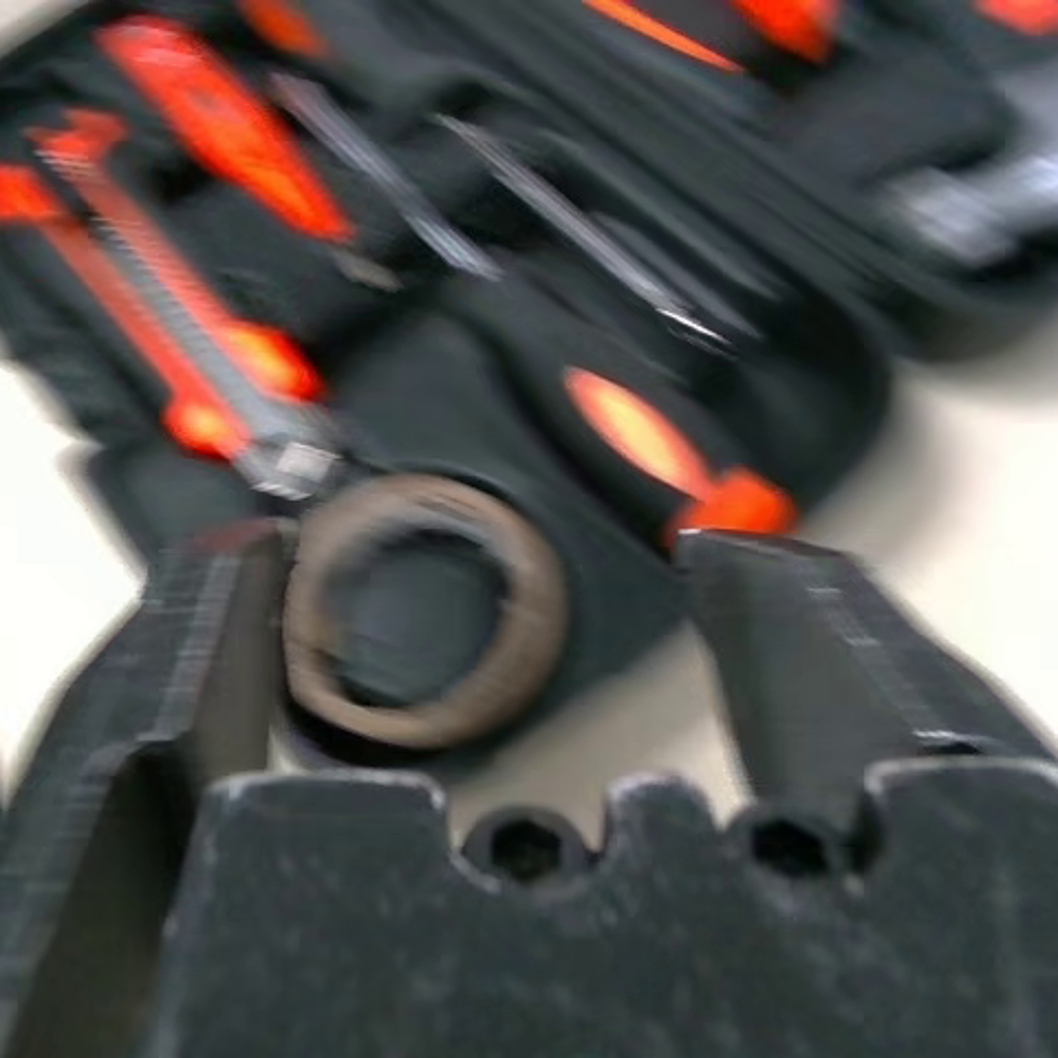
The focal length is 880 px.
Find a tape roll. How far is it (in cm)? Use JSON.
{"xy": [393, 508], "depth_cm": 17.2}
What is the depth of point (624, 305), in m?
0.19
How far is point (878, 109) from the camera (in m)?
0.19
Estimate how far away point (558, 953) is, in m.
0.05
